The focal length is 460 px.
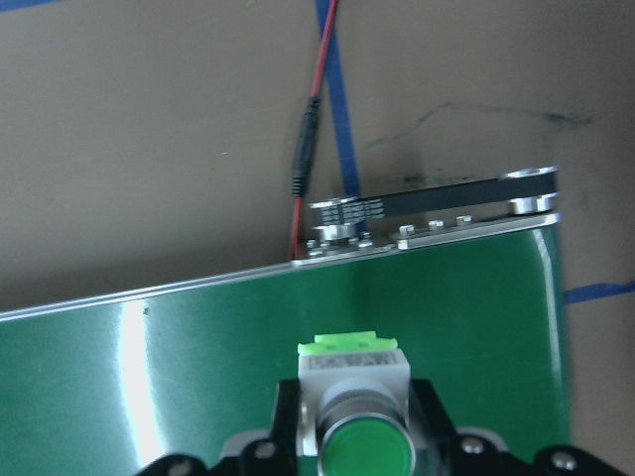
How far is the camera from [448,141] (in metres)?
0.283

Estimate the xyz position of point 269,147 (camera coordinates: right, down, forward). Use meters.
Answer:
(-0.032, -0.055, 0.279)

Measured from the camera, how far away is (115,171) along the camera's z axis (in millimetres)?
277

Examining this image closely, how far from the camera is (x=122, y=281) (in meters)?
0.286

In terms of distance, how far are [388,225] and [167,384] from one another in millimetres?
143

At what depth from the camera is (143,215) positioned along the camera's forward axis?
0.923ft

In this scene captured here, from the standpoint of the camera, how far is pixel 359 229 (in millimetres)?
258

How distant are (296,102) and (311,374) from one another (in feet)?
0.591

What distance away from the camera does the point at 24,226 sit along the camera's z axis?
0.917 feet

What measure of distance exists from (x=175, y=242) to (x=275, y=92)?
11.0 cm

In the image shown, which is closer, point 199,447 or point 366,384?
point 366,384

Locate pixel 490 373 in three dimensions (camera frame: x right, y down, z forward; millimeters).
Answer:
(85, 69, 231)

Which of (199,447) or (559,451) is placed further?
(199,447)

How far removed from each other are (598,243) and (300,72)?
8.58 inches

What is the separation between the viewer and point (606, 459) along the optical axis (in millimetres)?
315

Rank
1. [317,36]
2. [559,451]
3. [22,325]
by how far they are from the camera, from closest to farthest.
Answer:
[559,451]
[22,325]
[317,36]

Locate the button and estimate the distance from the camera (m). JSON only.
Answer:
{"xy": [359, 407], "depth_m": 0.135}

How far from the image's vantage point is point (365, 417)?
13.0cm
